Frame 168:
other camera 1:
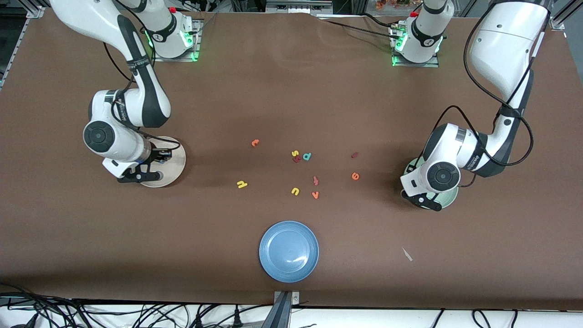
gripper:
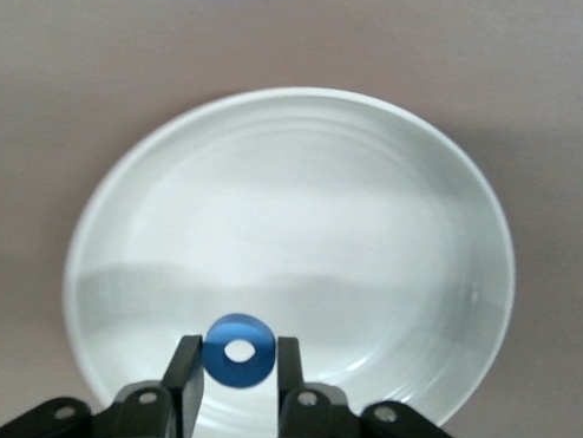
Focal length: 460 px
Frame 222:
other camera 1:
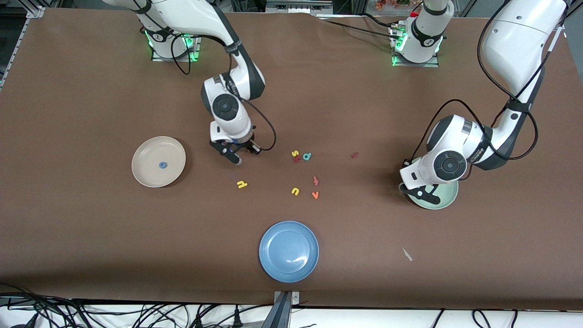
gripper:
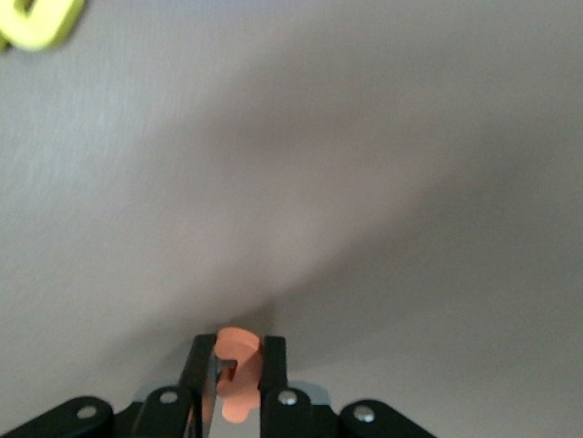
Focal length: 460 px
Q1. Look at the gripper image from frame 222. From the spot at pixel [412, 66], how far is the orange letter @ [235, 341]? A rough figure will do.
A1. 11 cm

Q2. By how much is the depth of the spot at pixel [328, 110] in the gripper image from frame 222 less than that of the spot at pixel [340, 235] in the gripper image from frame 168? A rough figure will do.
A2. 7 cm

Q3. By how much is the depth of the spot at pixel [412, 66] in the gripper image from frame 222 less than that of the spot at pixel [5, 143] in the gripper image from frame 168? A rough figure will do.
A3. 4 cm

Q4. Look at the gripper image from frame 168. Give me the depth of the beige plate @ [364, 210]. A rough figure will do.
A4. 21 cm

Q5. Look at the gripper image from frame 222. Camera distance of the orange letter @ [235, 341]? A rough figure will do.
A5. 15 cm

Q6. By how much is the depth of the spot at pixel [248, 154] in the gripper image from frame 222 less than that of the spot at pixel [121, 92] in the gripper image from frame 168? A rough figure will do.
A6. 4 cm

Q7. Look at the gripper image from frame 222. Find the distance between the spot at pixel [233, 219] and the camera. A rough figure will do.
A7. 16 cm

